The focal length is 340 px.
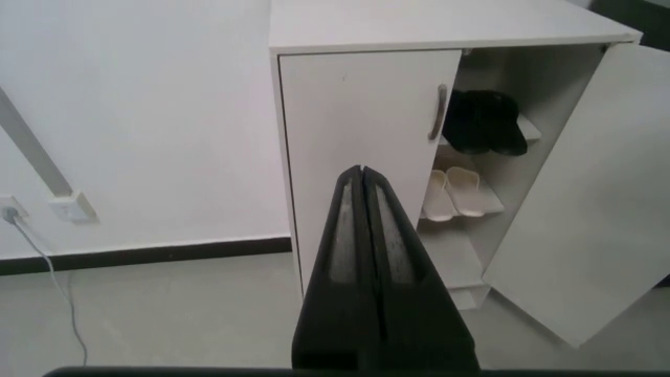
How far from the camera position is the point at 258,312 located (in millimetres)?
982

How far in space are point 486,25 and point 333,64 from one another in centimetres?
22.5

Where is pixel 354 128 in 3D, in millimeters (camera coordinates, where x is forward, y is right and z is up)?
(501, 29, 93)

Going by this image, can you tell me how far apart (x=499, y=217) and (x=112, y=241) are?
42.30 inches

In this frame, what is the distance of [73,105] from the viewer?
722 mm

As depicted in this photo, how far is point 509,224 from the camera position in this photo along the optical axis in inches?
31.09

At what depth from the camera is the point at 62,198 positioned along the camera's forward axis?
2.832ft

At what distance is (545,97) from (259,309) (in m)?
0.875

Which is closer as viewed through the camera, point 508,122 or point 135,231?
point 508,122

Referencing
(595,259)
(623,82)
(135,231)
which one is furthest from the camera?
(135,231)

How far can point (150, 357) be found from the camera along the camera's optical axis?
35.02 inches

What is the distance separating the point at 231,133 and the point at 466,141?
20.39 inches

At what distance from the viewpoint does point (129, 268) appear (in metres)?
1.068

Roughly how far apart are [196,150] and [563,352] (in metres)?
1.113

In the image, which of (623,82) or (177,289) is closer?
(623,82)

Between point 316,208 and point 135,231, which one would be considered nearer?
point 316,208

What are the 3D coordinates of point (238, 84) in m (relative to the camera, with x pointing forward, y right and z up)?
(0.730, -0.205, 0.230)

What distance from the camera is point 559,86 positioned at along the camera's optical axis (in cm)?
61.1

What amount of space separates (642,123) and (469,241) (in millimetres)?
558

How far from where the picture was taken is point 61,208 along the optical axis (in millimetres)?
881

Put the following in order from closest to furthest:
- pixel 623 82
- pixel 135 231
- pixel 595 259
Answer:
pixel 623 82 → pixel 595 259 → pixel 135 231

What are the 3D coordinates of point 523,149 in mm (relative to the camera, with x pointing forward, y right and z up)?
(613, 339, 77)

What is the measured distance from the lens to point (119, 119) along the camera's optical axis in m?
0.756
